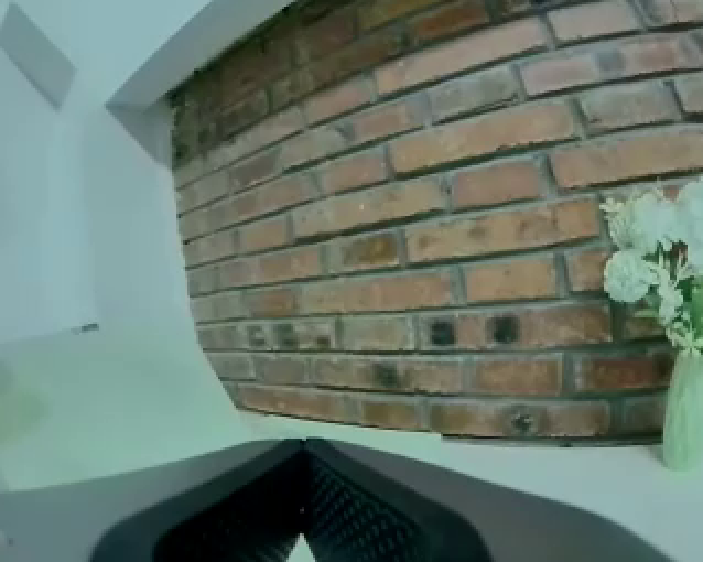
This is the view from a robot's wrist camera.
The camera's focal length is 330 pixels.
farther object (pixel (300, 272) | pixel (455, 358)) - pixel (300, 272)
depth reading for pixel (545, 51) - 327 mm
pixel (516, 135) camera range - 359 mm
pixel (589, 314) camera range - 342 mm
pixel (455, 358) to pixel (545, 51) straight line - 390 mm
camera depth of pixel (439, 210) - 412 mm
